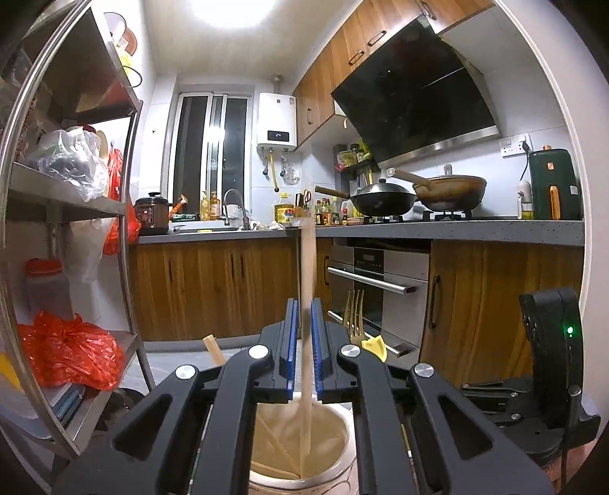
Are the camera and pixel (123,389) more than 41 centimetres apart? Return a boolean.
True
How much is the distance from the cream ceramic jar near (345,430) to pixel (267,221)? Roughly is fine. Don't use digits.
One hundred ninety-seven centimetres.
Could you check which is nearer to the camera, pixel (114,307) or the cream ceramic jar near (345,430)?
The cream ceramic jar near (345,430).
